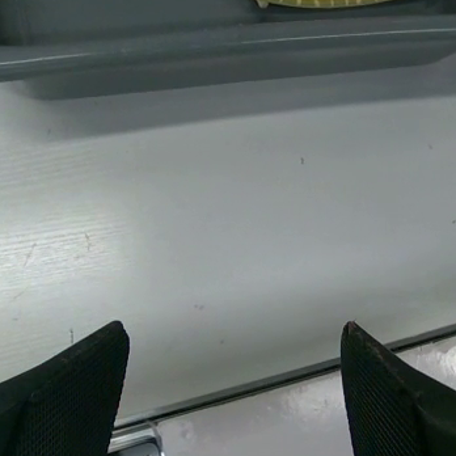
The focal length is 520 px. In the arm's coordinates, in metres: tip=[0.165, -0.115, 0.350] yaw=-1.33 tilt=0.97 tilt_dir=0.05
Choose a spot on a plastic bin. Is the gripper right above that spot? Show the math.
Plastic bin: pixel (66, 22)
Spot straight below the gripper: (149, 310)
Offset right in the picture ≈ -0.080 m
Offset up in the picture ≈ 0.262 m
Picture right, in the arm's axes = (cos(yaw), sin(yaw)) = (cos(-1.33), sin(-1.33)) = (0.238, -0.971)
Picture up, in the arm's axes = (-sin(yaw), cos(yaw)) = (0.971, 0.238)
Move = offset right × picture right + offset up × picture up = -0.080 × (0.238, -0.971) + 0.262 × (0.971, 0.238) = (0.235, 0.140) m
New position = tip + move = (0.165, -0.115) + (0.235, 0.140) = (0.400, 0.025) m
Length of the move = √(0.235² + 0.140²) = 0.274 m
Lined up (within 0.02 m)? 0.274 ≥ 0.02, so no
